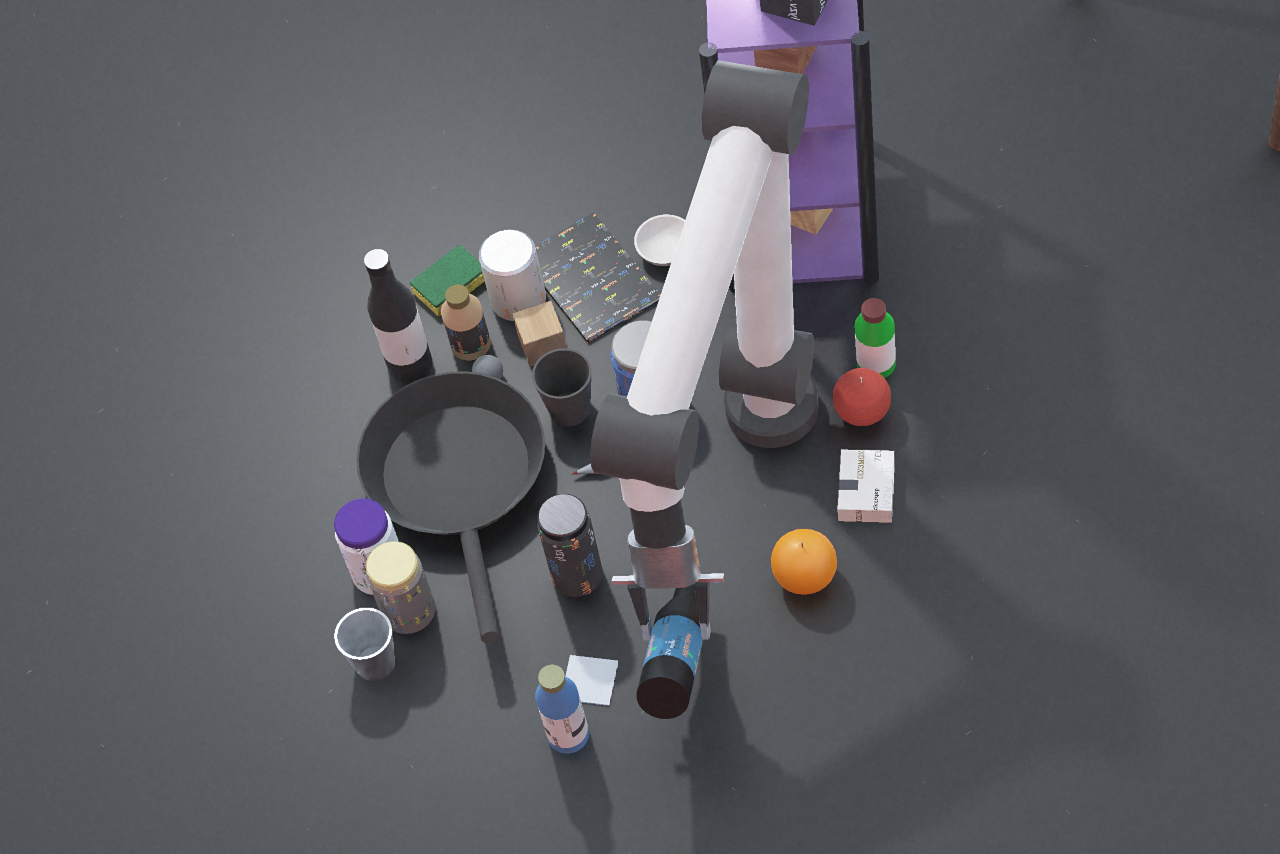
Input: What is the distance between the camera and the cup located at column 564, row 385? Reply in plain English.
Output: The depth is 3.25 m.
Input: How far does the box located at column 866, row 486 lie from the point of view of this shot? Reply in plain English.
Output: 3.11 m, roughly.
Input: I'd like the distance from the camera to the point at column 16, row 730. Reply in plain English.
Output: It's about 3.09 m away.
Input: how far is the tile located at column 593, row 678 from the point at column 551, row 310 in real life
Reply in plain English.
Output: Around 0.51 m.
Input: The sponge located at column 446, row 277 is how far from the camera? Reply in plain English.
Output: I'd estimate 3.36 m.
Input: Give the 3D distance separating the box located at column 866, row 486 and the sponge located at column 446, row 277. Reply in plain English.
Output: Roughly 0.65 m.
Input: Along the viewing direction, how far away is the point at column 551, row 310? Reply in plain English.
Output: The camera is 3.28 m from the point at column 551, row 310.
